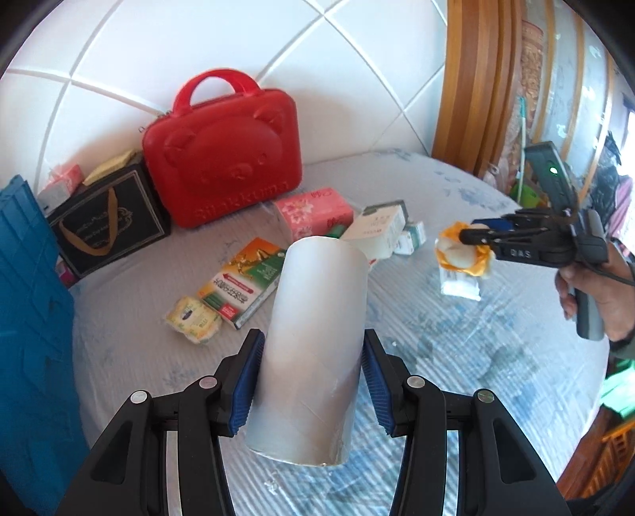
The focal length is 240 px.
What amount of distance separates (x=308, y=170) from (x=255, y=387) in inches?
24.08

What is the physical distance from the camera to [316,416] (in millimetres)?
78

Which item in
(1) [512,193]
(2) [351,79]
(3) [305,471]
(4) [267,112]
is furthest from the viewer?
(1) [512,193]

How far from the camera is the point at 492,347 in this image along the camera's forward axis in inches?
10.88

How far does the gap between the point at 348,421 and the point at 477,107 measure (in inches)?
39.79

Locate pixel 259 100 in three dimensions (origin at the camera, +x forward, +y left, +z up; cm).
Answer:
(34.7, 9.4, 30.0)

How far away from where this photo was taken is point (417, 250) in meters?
0.41

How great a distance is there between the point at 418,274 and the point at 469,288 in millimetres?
91

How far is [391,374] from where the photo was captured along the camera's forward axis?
8.1cm

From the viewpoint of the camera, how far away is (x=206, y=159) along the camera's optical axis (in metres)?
0.36

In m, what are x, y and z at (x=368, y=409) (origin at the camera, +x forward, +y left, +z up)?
(0.244, -0.064, -0.159)

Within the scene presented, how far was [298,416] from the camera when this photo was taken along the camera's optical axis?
77mm

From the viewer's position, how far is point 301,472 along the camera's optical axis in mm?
198

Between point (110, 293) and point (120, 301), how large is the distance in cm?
4.3

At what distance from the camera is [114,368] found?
0.866 feet

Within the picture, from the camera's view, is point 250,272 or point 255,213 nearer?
point 250,272

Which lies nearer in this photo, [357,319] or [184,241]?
[357,319]

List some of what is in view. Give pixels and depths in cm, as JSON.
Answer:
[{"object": "white roll", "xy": [314, 349], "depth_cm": 9.0}]
